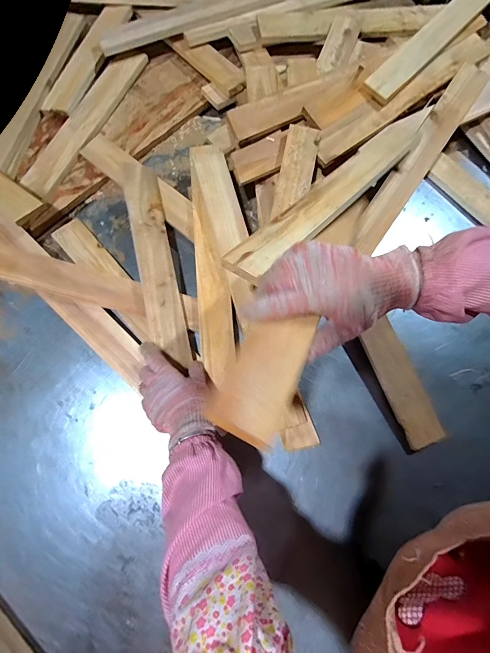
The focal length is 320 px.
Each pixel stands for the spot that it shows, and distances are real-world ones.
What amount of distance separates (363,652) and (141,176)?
0.681 metres

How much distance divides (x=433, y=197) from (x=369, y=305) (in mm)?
494

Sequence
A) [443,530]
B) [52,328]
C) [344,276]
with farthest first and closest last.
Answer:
[52,328], [344,276], [443,530]

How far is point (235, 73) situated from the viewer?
2.220ft

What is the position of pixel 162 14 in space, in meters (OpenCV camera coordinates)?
(-0.192, -0.728, 0.752)

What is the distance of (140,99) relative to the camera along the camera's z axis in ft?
2.262

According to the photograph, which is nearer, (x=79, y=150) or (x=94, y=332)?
(x=94, y=332)

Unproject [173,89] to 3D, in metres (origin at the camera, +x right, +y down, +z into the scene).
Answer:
(-0.156, -0.519, 0.706)

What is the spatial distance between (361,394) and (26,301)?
0.623 meters

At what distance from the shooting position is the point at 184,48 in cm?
70.1

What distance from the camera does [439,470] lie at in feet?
1.834

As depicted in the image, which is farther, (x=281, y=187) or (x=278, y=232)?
(x=281, y=187)

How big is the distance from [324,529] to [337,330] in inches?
14.57

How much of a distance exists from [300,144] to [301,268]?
1.185ft

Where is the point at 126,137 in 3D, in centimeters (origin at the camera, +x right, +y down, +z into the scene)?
(-24.1, -38.7, 66.0)

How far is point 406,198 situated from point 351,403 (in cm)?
40.0

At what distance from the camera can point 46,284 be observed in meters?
0.536

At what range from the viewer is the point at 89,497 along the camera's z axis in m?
0.515

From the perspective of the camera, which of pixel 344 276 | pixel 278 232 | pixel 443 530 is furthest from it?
pixel 278 232

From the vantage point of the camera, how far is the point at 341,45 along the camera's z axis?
0.652 metres

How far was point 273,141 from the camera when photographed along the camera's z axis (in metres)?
0.595

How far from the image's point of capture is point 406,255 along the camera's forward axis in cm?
32.3
